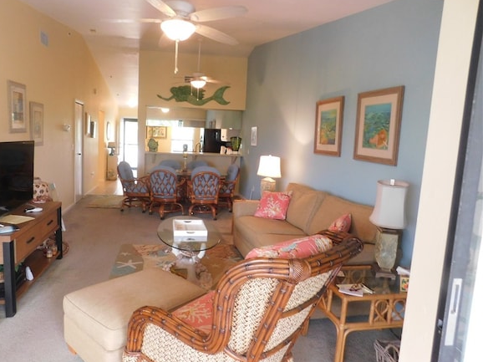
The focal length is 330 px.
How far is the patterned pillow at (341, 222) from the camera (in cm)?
277.9
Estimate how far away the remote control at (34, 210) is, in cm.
319.8
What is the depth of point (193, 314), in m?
1.763
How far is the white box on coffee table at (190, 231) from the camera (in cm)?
310.7
